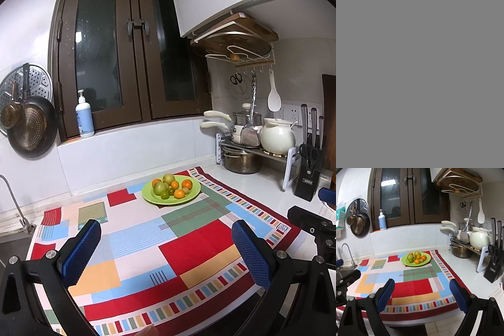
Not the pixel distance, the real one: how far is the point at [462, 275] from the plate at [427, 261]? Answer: 0.248 m
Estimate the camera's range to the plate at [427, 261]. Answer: 0.542 m
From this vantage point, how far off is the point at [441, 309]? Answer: 0.229 m
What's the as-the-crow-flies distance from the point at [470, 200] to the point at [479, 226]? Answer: 0.232 m
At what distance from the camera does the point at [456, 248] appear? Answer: 0.583 m
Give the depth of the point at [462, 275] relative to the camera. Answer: 0.396 m
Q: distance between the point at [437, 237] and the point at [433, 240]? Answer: 0.049 m
